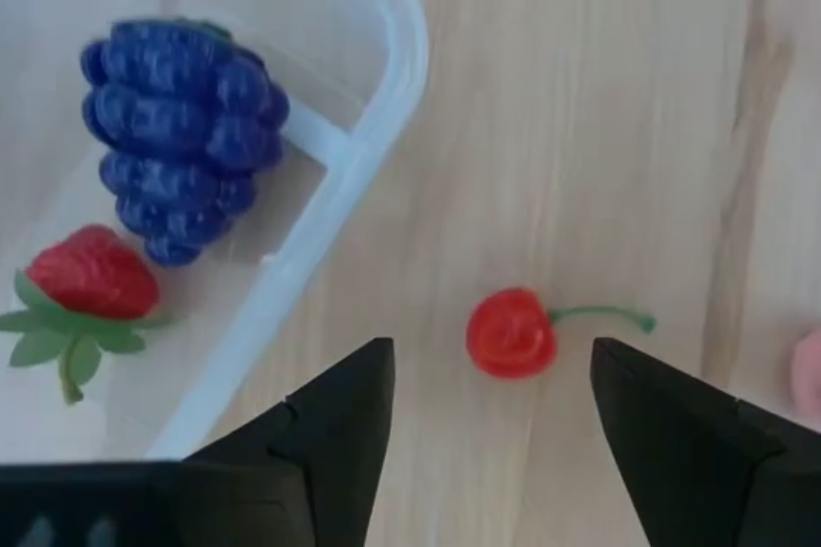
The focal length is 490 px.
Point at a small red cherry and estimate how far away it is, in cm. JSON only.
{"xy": [510, 335], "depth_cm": 13.3}
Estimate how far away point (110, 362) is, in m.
0.164
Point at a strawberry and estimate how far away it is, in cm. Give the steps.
Position in the image: (91, 277)
Edge pixels: (34, 261), (109, 351)
Apparent size = sqrt((109 - 34)**2 + (351 - 261)**2) = 117 px
Physical size ~ 3.2 cm
Depth = focal length * physical size / apparent size = 490 * 3.2 / 117 = 13.4 cm
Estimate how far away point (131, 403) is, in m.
0.164
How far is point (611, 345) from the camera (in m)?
0.100
